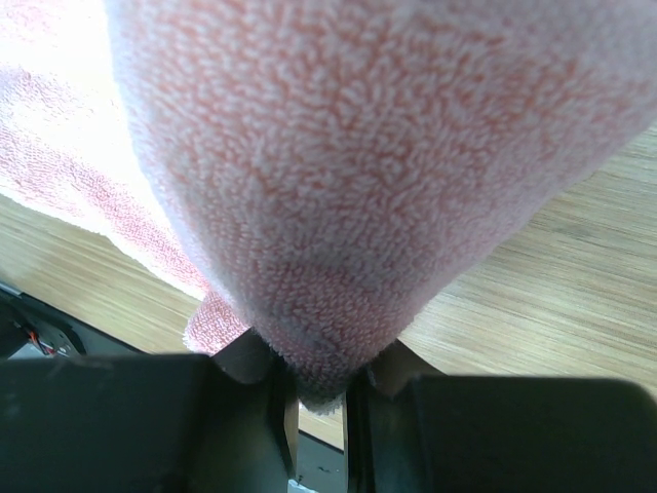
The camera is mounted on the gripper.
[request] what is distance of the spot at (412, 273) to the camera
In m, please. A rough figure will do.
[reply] 0.08 metres
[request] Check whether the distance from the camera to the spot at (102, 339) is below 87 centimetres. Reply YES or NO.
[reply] YES
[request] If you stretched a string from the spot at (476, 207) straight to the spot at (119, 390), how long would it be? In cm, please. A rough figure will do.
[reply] 6 centimetres
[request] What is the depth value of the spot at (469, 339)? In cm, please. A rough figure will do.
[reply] 17 centimetres
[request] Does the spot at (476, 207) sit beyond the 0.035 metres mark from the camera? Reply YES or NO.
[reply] YES
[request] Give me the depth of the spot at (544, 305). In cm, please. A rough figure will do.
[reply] 14 centimetres
